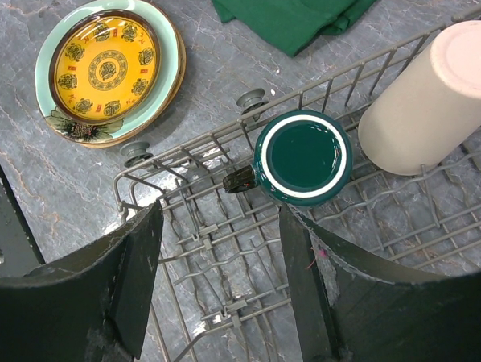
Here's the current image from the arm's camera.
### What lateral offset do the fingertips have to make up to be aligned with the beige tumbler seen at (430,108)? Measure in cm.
That's 15.0 cm to the right.

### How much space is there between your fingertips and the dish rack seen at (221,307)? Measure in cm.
roughly 22.9 cm

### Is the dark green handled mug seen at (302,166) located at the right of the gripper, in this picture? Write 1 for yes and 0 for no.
1

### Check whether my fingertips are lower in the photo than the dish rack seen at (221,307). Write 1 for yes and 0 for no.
0.

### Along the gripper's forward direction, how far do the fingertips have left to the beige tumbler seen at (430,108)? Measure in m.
Roughly 0.096 m ahead of the tips.

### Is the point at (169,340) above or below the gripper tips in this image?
The point at (169,340) appears below the gripper tips in the image.

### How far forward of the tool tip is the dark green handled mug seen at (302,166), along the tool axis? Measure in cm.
About 8.9 cm along the axis.

